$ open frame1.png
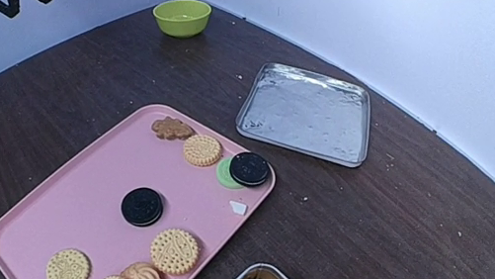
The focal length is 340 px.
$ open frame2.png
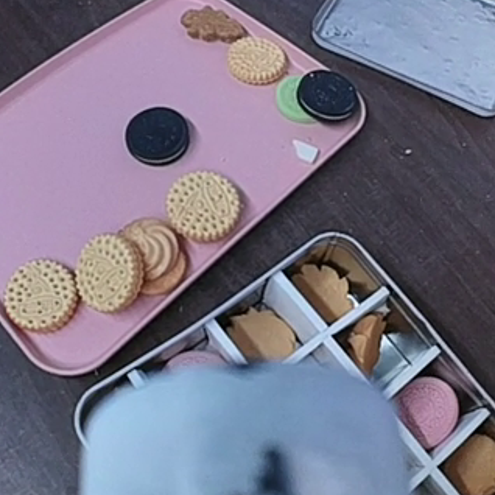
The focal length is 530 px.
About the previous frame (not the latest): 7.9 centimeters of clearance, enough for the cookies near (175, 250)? yep
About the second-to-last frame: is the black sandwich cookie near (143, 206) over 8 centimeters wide nope
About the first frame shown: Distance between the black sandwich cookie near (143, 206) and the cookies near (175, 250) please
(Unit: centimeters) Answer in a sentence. The distance separating the black sandwich cookie near (143, 206) and the cookies near (175, 250) is roughly 6.9 centimeters.
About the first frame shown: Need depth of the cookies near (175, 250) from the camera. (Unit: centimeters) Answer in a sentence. Looking through the camera, the cookies near (175, 250) is about 32.4 centimeters away.
